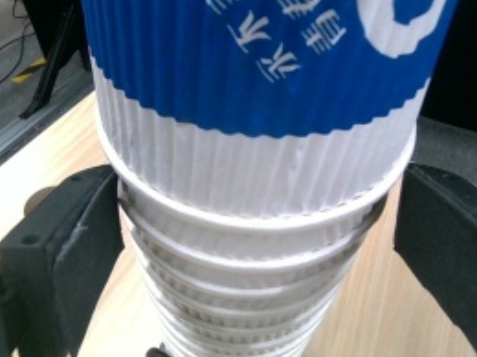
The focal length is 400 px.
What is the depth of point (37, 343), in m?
0.068
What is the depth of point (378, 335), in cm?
32.3
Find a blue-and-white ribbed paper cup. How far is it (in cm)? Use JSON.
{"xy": [265, 43], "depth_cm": 5.0}
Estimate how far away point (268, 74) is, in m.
0.053
